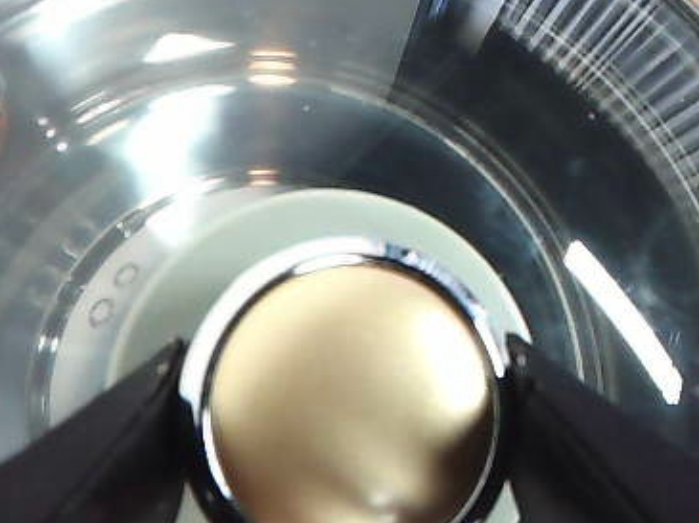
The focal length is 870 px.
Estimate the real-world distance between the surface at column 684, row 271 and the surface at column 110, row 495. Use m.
0.153 m
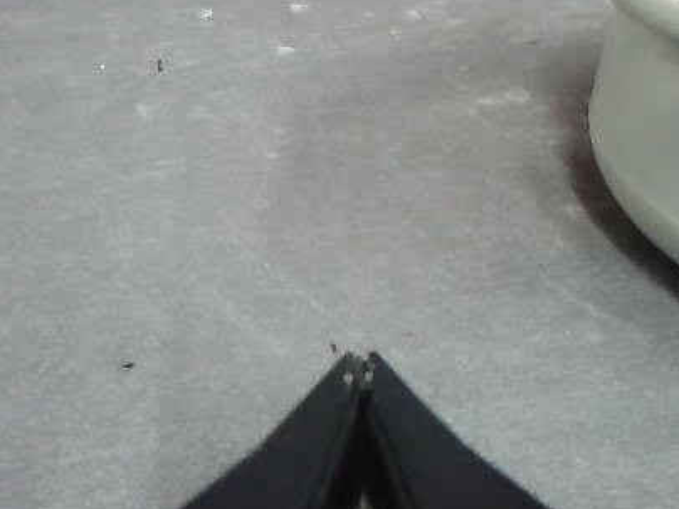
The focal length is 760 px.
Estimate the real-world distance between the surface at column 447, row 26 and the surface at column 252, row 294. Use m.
0.287 m
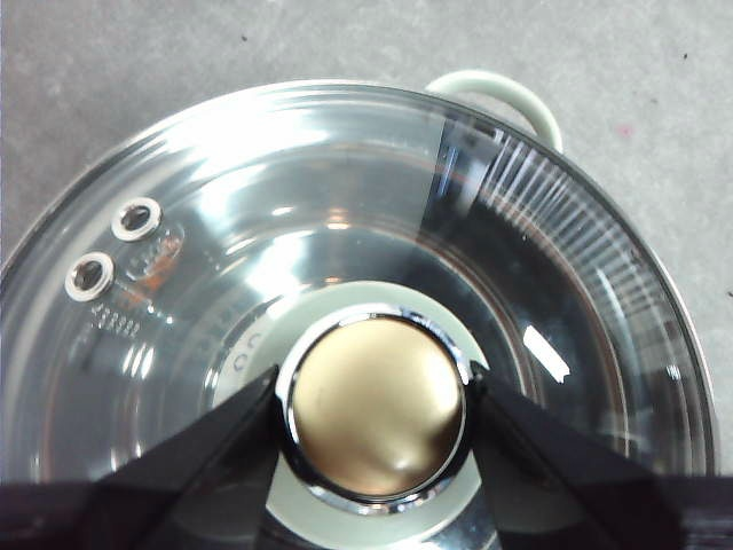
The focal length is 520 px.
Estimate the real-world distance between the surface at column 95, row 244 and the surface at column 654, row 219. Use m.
0.350 m
